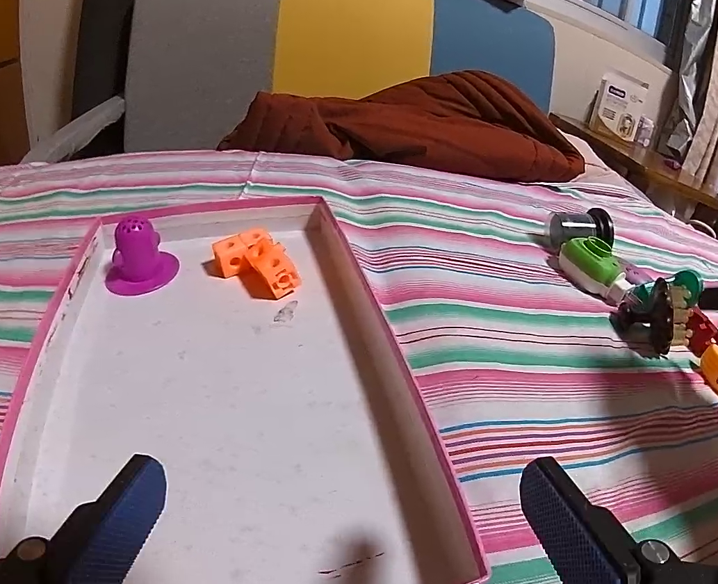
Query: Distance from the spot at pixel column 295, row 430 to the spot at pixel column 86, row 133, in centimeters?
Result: About 84.2 cm apart.
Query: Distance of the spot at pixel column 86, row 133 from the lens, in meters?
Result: It's about 0.710 m away.
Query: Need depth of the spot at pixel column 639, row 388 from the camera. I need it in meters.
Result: I'd say 0.256 m.
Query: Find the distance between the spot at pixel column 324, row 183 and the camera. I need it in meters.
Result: Depth: 0.449 m.
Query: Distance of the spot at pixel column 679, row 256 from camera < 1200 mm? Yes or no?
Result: yes
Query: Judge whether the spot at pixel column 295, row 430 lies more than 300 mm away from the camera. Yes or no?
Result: no
